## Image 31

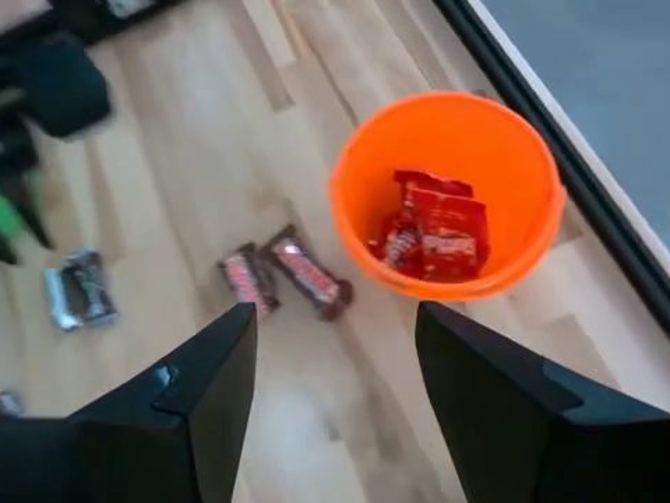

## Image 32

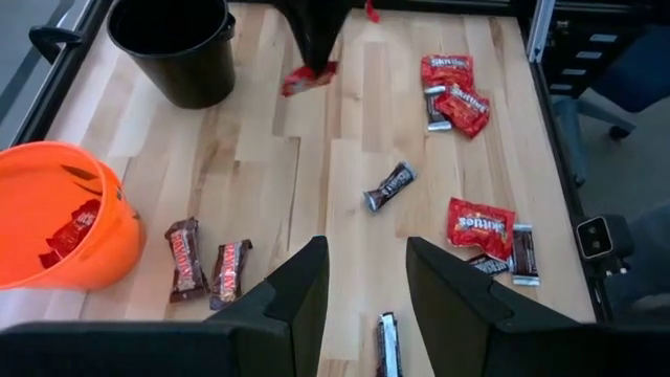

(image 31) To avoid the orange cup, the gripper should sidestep left.
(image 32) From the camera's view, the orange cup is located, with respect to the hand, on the left.
